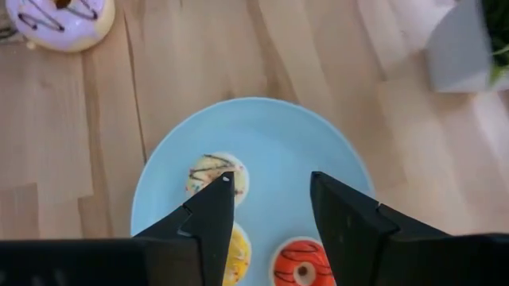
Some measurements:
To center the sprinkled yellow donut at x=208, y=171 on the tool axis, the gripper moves 1.8 in left and 1.4 in down.
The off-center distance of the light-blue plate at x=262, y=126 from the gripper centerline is 0.1 in left.
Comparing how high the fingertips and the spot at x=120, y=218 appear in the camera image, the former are higher.
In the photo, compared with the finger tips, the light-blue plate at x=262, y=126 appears higher.
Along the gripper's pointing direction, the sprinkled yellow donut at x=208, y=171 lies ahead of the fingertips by 3.2 in.
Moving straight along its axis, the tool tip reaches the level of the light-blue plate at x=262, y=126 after 4.8 in.
